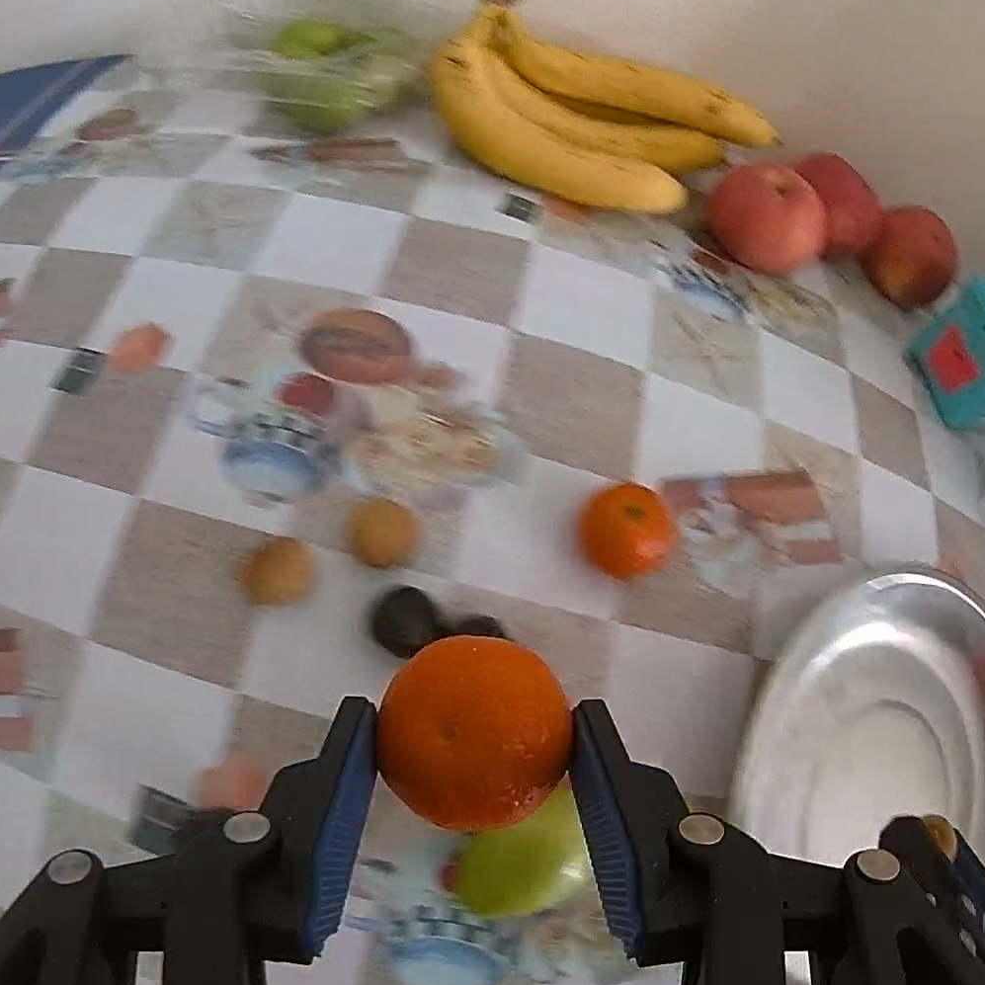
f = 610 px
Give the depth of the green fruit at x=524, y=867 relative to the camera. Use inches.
6.7
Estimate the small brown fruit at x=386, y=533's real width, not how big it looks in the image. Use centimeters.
2.5
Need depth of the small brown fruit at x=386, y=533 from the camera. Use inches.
8.4
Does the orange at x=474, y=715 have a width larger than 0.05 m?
No
